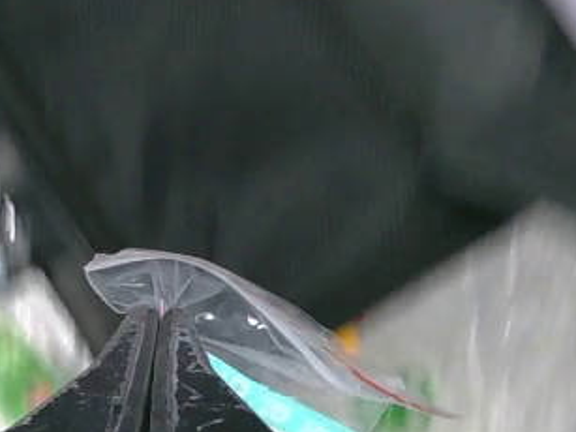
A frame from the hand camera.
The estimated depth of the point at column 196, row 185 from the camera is 13.4 in.
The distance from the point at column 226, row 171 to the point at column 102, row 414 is 10.0 in.
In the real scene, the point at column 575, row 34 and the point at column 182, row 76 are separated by 6.4 in, point to point.
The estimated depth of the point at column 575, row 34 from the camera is 11.8 in.
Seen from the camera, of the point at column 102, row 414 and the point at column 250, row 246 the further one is the point at column 250, row 246.
